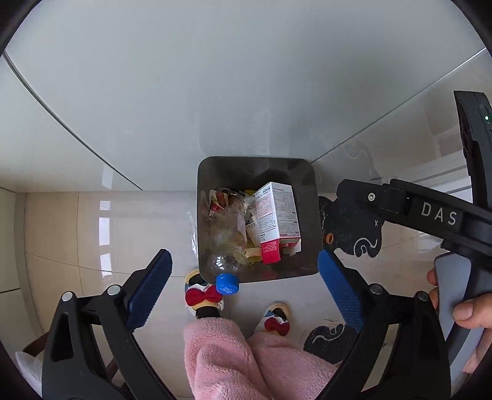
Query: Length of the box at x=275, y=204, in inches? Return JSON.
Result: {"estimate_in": 5.0}
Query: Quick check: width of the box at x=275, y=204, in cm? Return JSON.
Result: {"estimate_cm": 7.5}
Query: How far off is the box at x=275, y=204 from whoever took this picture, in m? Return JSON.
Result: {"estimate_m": 0.345}
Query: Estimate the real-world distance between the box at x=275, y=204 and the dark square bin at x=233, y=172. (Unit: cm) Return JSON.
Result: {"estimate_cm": 10.0}
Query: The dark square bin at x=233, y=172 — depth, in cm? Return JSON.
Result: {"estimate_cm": 35.4}
